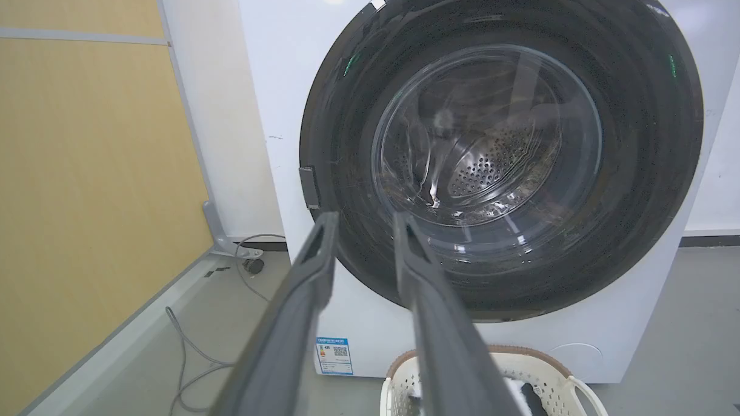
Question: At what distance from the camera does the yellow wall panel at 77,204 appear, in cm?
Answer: 66.2cm

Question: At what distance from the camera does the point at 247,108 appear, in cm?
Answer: 96.2cm

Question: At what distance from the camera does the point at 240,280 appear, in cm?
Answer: 105.4cm

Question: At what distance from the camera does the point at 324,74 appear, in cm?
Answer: 35.9cm

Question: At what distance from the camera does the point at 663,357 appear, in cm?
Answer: 62.1cm

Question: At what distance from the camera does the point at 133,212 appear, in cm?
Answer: 80.2cm

